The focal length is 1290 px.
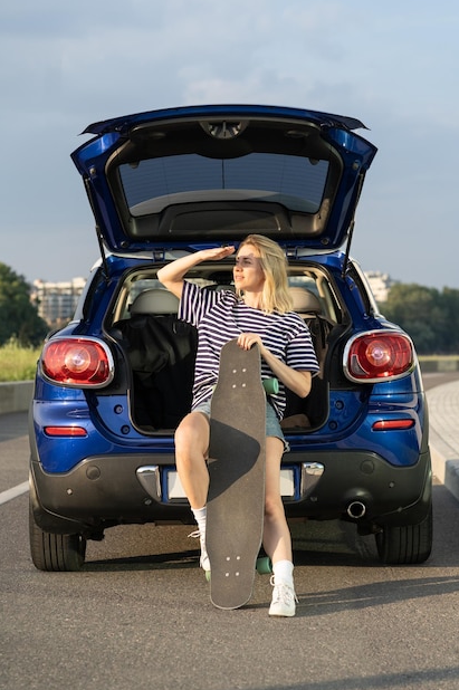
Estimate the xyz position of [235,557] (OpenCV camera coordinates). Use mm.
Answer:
(23, 882, 5355)

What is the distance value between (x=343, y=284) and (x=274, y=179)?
2.71 ft

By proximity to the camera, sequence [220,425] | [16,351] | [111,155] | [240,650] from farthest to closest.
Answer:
1. [16,351]
2. [111,155]
3. [220,425]
4. [240,650]

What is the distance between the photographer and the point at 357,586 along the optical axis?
19.3 feet

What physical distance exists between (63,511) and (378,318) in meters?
1.77

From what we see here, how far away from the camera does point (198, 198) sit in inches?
282

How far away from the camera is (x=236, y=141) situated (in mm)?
6720

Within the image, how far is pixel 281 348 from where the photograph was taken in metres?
5.78

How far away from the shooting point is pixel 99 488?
5738 millimetres

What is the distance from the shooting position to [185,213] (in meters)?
7.21

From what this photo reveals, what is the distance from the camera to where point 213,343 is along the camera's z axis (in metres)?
5.86

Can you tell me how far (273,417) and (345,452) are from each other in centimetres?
39

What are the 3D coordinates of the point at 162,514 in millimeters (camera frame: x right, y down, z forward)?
(-297, 750, 5726)

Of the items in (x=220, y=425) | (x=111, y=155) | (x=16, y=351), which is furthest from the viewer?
(x=16, y=351)

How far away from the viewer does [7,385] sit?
2196 centimetres

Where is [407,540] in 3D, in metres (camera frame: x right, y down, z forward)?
(0.87, 0.96, 6.32)

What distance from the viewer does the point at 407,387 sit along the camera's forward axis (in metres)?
6.00

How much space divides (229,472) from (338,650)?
109 cm

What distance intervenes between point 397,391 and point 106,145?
185 centimetres

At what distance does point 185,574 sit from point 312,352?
130 cm

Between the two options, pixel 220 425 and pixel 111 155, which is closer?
pixel 220 425

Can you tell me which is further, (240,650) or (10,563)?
(10,563)

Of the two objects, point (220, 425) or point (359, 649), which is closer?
point (359, 649)
